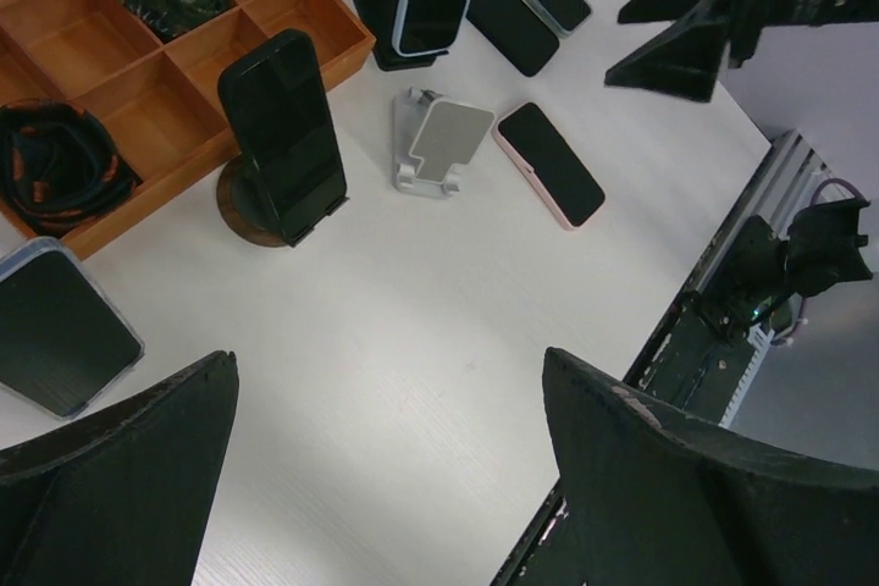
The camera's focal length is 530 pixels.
Suppose the black phone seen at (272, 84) was the goal and the gripper had been traveling to the left as the camera sees it. Has it overshot or stopped short?
1: stopped short
2: overshot
1: stopped short
Would you be wrong to say the black phone is in neither the centre nor the right of the picture?
1: yes
2: no
2: no
